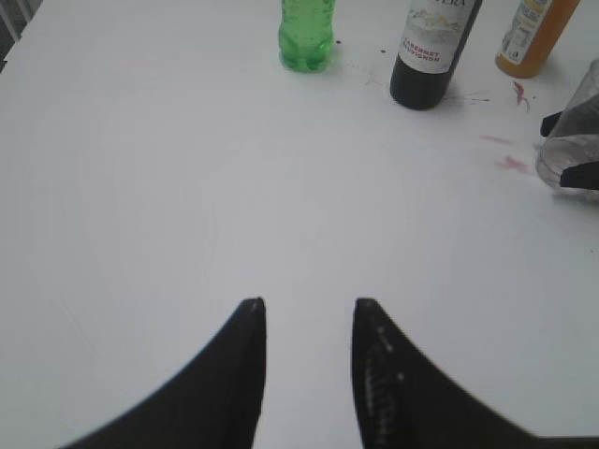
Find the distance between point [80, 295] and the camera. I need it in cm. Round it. Roughly 31 centimeters.
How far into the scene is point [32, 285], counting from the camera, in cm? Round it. Roughly 31 centimeters from the viewpoint.
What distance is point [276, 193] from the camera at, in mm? I'd say 376 millimeters.
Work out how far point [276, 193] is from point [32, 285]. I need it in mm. I'd say 184 millimeters.
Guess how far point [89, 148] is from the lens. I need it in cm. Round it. Estimated at 39 centimeters.
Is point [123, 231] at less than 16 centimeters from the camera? No.
